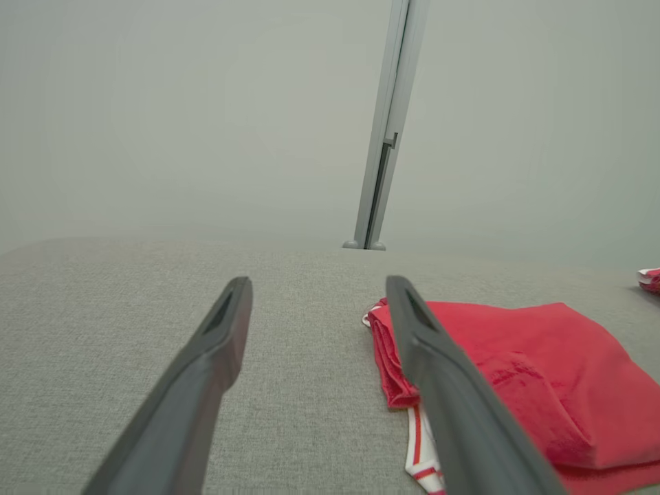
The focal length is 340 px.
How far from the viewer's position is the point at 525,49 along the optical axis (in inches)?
27.44

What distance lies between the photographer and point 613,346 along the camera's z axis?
262 mm

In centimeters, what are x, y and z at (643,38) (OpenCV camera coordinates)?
(66.2, -44.2, 69.4)

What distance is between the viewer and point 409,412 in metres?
0.227

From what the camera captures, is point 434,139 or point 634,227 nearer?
point 434,139

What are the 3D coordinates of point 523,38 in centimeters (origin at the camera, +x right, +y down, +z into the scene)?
(39.3, -42.5, 68.8)

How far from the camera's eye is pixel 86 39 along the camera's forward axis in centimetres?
62.3

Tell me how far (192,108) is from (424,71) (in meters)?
0.481

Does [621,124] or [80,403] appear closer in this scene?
[80,403]

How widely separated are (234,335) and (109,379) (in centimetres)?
21.2

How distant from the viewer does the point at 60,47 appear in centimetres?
62.3

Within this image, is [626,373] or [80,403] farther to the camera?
[626,373]

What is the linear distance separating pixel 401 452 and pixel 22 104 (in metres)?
0.899

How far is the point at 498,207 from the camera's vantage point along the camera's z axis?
837mm

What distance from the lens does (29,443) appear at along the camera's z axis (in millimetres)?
185

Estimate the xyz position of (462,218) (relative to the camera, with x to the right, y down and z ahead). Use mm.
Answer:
(330, -71, 846)

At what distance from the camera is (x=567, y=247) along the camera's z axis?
89.0cm

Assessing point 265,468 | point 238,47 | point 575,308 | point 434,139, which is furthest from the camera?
point 434,139

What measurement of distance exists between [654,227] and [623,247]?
3.57 inches

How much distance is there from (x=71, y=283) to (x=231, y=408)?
9.53 inches

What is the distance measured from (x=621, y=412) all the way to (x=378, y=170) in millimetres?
658

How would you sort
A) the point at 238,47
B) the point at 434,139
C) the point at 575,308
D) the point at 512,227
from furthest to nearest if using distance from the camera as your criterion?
the point at 512,227 → the point at 434,139 → the point at 238,47 → the point at 575,308

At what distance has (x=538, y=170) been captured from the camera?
0.802 m
